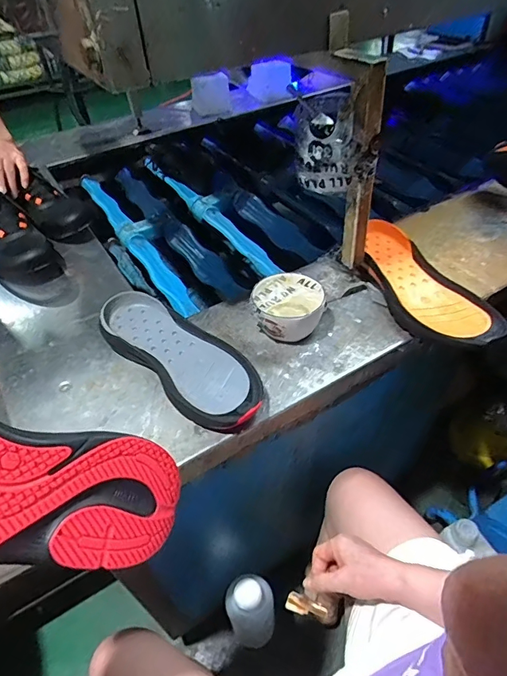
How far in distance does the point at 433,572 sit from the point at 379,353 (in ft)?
0.912

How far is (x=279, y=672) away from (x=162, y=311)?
86.8cm

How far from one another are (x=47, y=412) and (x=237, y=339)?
0.281 m

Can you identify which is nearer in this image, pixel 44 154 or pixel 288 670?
pixel 288 670

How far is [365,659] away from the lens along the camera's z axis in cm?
47.7

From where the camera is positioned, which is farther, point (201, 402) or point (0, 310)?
point (0, 310)

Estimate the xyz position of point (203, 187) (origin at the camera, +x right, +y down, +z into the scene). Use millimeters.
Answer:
(-134, -401, 1146)

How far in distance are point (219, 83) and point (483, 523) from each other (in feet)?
4.486

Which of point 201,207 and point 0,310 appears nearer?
point 0,310

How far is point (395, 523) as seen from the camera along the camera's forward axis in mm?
602

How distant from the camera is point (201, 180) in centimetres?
113.5

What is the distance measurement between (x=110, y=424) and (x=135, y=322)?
0.544 feet

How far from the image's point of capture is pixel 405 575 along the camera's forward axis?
47.5 cm

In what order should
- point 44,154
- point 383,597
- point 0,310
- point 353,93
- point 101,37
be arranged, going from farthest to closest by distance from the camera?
point 44,154 > point 0,310 > point 353,93 > point 383,597 > point 101,37

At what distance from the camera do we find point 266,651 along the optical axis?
38.34 inches

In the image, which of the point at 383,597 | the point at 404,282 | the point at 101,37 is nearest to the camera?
the point at 101,37

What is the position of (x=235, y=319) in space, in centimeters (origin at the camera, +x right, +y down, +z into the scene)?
(-2.9, -2.9, 69.1)

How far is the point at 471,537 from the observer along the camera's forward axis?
0.834m

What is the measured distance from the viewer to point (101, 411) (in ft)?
1.877

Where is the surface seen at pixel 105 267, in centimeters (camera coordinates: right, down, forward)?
(-27.6, -13.1, 80.0)

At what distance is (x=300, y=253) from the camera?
90.1cm

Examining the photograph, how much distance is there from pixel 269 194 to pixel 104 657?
1.004 meters

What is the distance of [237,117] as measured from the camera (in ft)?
4.702
